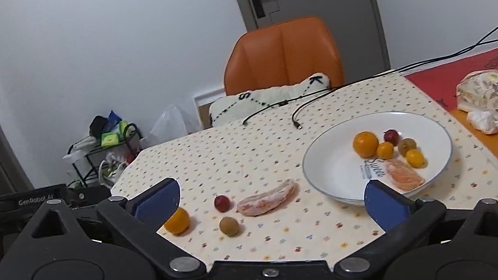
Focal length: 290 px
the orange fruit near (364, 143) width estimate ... 0.038 metres
